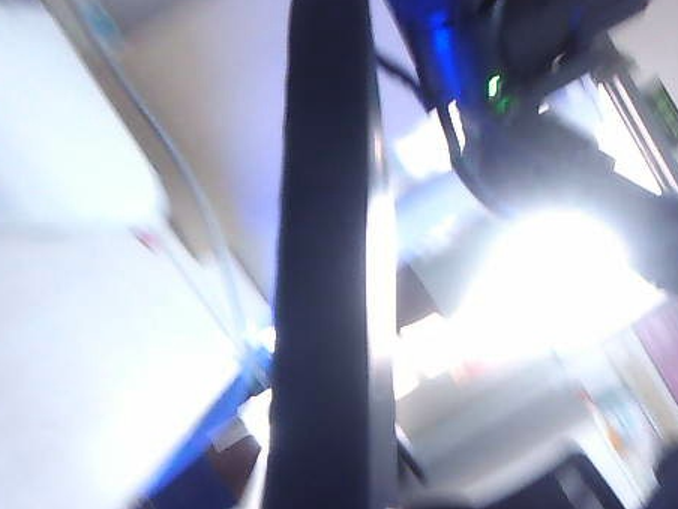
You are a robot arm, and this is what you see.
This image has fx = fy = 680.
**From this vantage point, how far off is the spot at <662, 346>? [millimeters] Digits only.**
2952

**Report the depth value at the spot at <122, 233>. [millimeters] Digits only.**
551

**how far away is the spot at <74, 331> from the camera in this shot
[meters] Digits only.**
0.421

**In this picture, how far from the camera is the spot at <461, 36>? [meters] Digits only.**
0.308

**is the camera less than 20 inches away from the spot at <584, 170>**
Yes

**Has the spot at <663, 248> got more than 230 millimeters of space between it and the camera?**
Yes

